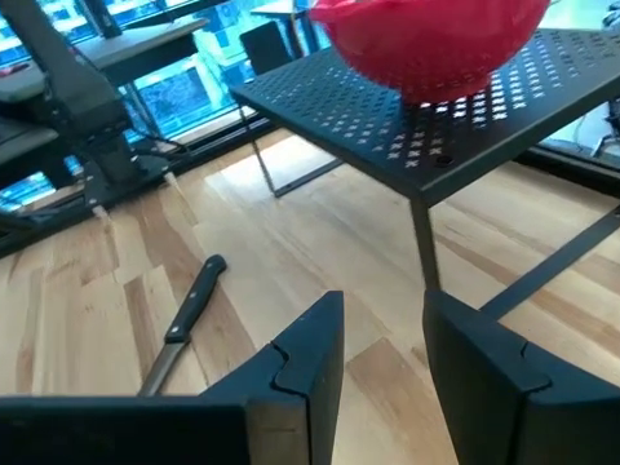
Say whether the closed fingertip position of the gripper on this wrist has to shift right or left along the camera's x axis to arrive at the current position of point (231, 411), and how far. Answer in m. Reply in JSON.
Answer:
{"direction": "left", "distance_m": 0.028}

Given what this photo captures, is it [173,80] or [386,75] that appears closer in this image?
[386,75]

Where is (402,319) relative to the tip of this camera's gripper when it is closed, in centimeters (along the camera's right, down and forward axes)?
(4.8, 4.7, 20.3)

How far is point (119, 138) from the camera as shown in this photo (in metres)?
0.624

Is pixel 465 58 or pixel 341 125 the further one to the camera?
pixel 341 125

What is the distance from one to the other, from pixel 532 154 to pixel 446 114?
0.700 feet

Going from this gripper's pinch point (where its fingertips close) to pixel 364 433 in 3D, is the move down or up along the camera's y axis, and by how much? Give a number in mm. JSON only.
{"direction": "down", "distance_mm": 103}

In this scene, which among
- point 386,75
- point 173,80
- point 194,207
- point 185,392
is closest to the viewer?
point 386,75

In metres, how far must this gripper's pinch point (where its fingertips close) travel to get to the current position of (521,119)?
0.165

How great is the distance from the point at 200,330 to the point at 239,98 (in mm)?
225

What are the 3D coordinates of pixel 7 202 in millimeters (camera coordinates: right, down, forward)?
(-542, -55, 806)

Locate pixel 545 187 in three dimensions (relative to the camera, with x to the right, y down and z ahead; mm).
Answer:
(224, -43, 378)

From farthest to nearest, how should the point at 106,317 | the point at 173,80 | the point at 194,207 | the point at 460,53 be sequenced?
the point at 173,80 → the point at 194,207 → the point at 106,317 → the point at 460,53

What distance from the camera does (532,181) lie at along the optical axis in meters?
0.392

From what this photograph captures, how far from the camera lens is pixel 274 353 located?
0.071 metres

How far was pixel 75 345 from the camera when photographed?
408 millimetres

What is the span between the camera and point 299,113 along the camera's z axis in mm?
327

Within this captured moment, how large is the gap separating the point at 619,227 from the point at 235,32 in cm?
350.0

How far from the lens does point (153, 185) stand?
0.652 meters

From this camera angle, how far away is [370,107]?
29.6 cm

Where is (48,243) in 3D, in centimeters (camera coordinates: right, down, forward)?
(-35.4, 1.5, 60.5)

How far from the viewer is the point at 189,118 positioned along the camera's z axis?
3443 millimetres

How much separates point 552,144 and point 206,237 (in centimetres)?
38.7

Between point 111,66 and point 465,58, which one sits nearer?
point 465,58

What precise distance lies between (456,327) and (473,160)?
14.3 cm

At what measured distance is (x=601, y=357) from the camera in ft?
0.779

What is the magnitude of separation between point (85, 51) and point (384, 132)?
1.116 meters
